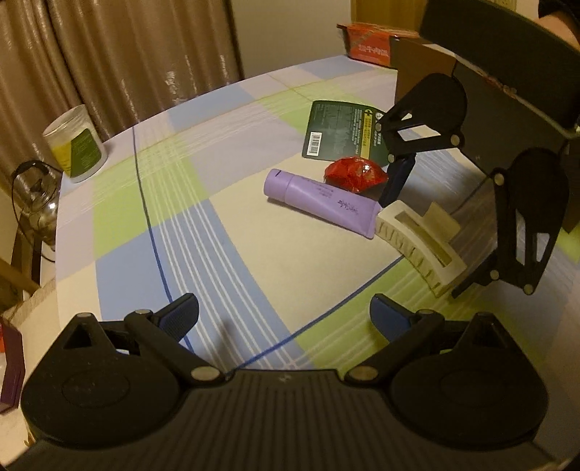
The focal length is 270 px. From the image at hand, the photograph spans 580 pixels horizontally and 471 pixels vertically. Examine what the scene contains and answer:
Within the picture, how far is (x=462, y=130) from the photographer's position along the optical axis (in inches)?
5.66

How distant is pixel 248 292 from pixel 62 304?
212 millimetres

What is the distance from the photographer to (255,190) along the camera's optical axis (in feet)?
0.944

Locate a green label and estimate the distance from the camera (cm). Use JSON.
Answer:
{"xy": [75, 145], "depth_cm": 30.0}

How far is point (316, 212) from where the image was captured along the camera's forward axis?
0.248m

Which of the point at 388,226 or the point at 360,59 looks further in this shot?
the point at 360,59

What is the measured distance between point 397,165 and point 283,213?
0.117m

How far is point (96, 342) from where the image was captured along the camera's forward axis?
62 millimetres

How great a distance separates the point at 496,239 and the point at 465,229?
0.041m

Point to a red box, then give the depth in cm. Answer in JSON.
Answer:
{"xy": [365, 42], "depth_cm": 47.9}

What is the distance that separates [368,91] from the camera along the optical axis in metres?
0.427

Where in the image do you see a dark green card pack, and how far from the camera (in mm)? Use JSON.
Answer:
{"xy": [341, 131], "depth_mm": 312}

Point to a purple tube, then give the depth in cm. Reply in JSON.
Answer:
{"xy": [322, 199], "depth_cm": 24.6}

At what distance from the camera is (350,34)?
1.593 feet

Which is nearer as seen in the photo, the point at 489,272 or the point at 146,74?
the point at 489,272

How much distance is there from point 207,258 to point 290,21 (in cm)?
94.2

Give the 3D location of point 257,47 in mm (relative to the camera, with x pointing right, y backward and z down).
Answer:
(-127, -1030, -843)

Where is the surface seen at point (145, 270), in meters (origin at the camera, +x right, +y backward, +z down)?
(-0.135, -0.233, 0.038)

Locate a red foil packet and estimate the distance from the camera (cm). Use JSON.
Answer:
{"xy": [355, 173], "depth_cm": 25.3}

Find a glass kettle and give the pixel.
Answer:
(35, 203)

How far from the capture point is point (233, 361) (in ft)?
0.593

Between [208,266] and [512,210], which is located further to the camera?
[208,266]

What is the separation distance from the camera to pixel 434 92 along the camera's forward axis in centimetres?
15.0
